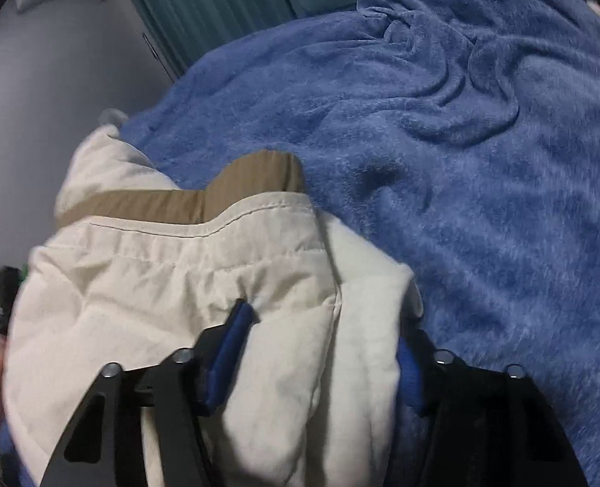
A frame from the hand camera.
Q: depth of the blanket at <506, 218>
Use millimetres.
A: 121 millimetres
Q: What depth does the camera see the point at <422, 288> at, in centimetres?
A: 12.3 centimetres
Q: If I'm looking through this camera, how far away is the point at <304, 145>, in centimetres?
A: 21.6 centimetres
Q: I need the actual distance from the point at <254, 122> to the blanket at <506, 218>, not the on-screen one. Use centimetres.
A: 30.5 centimetres
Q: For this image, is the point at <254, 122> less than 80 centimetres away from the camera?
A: Yes
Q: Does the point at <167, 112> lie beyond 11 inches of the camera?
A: Yes
